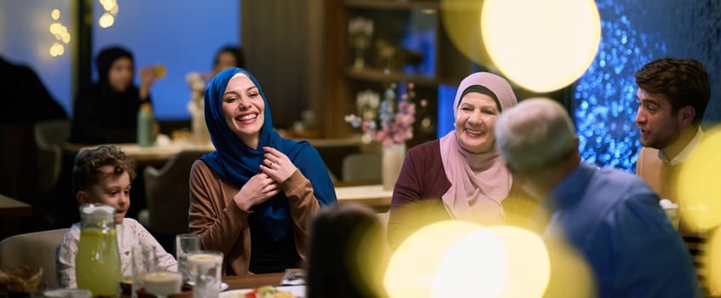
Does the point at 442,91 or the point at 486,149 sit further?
the point at 442,91

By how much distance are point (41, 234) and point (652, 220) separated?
6.14 ft

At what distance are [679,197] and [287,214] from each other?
4.30 feet

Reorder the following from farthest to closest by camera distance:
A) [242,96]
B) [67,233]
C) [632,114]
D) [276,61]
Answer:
[276,61] → [632,114] → [242,96] → [67,233]

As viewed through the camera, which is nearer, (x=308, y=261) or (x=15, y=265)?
(x=308, y=261)

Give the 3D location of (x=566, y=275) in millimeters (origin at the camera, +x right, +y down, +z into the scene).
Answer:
(456, 280, 2182)

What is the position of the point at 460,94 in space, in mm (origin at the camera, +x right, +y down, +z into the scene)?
(355, -195, 3496)

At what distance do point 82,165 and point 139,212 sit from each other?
11.3 ft

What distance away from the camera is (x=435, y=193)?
3.47 m

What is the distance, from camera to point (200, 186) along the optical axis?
11.1 feet

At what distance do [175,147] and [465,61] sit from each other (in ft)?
6.33

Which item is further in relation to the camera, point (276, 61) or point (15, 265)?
point (276, 61)

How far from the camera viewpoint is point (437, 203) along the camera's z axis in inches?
136

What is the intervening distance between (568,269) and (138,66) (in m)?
6.52

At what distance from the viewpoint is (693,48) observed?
3.79 metres

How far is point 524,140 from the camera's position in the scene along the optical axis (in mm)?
2203

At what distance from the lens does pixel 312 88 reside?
8.08 meters

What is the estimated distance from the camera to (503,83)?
3.45 meters

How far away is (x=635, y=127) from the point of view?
4.03 metres

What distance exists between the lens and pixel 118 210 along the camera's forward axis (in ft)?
9.39

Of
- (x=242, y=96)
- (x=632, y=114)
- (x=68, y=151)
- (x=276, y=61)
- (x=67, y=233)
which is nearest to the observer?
(x=67, y=233)

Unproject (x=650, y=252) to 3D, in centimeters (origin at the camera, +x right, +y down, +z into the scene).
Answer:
(64, 23, 217)

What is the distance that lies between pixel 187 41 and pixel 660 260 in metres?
6.75
